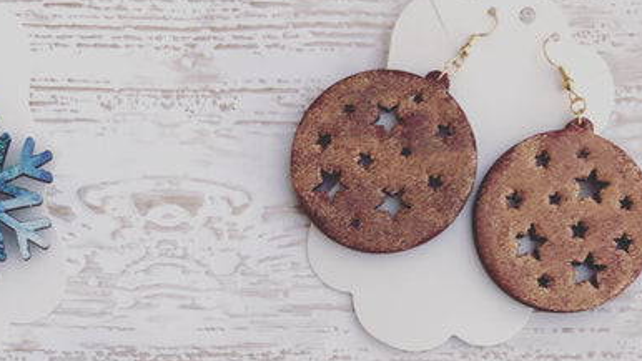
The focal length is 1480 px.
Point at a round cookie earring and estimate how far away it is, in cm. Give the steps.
Position in the image: (386, 157)
Opposite edges: (325, 233), (496, 17)
Span in the image = √((496 - 325)² + (233 - 17)²) = 275 px
True span ≈ 6.6 cm
Depth = focal length × true span / span in the image = 1480 × 6.6 / 275 = 35.5 cm
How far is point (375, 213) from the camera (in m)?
0.352
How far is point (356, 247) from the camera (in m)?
0.353
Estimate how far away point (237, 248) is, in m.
0.363
